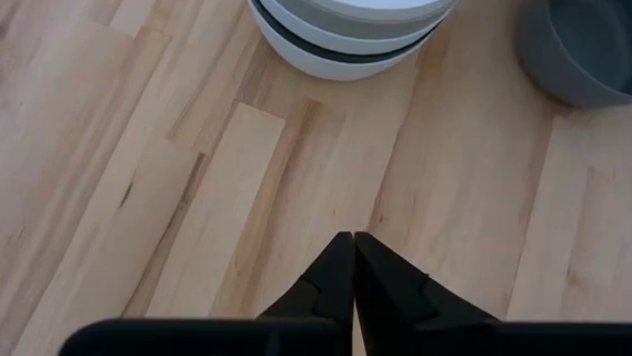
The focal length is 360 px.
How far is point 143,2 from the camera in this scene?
0.300 meters

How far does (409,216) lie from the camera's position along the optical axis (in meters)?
0.299

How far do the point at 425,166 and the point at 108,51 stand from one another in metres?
0.275

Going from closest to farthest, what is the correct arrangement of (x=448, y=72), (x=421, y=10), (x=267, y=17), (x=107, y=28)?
(x=421, y=10) → (x=267, y=17) → (x=107, y=28) → (x=448, y=72)

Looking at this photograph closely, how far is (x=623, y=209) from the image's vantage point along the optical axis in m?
0.330

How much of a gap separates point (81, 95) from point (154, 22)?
0.082m

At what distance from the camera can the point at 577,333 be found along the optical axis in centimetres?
3.4

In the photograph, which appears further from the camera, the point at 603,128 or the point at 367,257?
the point at 603,128

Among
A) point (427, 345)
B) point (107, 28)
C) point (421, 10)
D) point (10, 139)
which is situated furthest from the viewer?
point (107, 28)

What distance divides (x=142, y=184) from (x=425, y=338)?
0.268 m

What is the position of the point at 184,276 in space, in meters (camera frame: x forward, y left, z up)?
(0.266, 0.097, -0.073)

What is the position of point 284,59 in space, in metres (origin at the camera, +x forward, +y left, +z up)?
(0.308, 0.026, 0.100)

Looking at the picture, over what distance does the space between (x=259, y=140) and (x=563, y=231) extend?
0.925ft

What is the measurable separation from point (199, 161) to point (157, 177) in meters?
0.033

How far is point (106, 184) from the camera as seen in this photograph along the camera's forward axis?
270 mm

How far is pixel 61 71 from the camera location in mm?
281

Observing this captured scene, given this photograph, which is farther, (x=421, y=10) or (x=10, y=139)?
(x=10, y=139)

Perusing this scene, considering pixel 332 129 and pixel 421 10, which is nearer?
pixel 421 10

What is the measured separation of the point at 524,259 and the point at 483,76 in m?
0.170

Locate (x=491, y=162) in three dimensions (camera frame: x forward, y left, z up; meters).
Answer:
(0.319, -0.157, 0.013)

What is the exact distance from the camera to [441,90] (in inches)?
12.76

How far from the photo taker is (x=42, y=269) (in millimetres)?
254

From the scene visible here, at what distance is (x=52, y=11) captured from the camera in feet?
0.946
